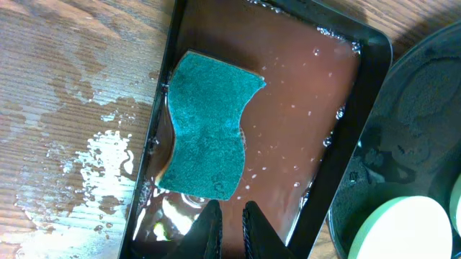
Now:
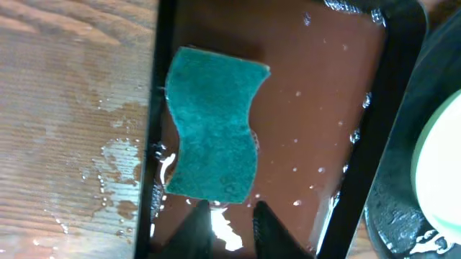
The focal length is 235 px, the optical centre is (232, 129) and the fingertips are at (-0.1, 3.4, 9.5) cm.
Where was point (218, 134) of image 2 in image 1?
[214, 135]
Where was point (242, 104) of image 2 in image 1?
[237, 109]
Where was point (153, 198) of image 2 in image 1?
[141, 194]
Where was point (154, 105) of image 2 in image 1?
[156, 103]
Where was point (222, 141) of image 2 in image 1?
[216, 142]
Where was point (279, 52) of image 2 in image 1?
[272, 66]
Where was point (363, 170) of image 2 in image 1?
[332, 173]
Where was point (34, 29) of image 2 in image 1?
[25, 10]
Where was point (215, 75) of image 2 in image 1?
[217, 80]
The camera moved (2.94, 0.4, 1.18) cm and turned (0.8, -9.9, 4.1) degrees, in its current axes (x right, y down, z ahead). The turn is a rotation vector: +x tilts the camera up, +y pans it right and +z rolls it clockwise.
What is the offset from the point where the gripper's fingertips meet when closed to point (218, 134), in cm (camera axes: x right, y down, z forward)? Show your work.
In image 1: (214, 135)
Lens distortion: small
Corrected for the turn = (214, 135) rotated by (-0.8, 9.9, -4.1) degrees = (255, 138)
Parallax in x = 255 − 218 = 37 px
Pixels from centre = 255 − 232 = 23 px
Depth = (focal length × move right − pixels from centre × move ahead) / parallax = (235 × 2.94 − 23 × 1.18) / 37 = (690.9 − 27.14) / 37 = 663.76 / 37 = 17.9 cm
Right of the camera = (x − centre x) × depth / focal length = (218 − 232) × 17.9 / 235 = -1.1 cm
Down from the camera = (y − centre y) × depth / focal length = (134 − 129) × 17.9 / 235 = 0.4 cm
Offset = (right, down, depth) − fingertips = (-1.1, 0.4, 17.9) − (-0.1, 3.4, 9.5) = (-1.0, -3.0, 8.4) cm
Between the fingers? no
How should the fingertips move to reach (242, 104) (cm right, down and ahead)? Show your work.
In image 1: (237, 109)
Lens distortion: small
Corrected for the turn = (237, 109) rotated by (-0.8, 9.9, -4.1) degrees = (277, 110)
Parallax in x = 277 − 242 = 35 px
Pixels from centre = 277 − 232 = 45 px
Depth = (focal length × move right − pixels from centre × move ahead) / parallax = (235 × 2.94 − 45 × 1.18) / 35 = (690.9 − 53.1) / 35 = 637.8 / 35 = 18.2 cm
Right of the camera = (x − centre x) × depth / focal length = (242 − 232) × 18.2 / 235 = 0.8 cm
Down from the camera = (y − centre y) × depth / focal length = (104 − 129) × 18.2 / 235 = -1.9 cm
Offset = (right, down, depth) − fingertips = (0.8, -1.9, 18.2) − (-0.1, 3.4, 9.5) = (0.9, -5.3, 8.7) cm
Between the fingers? no
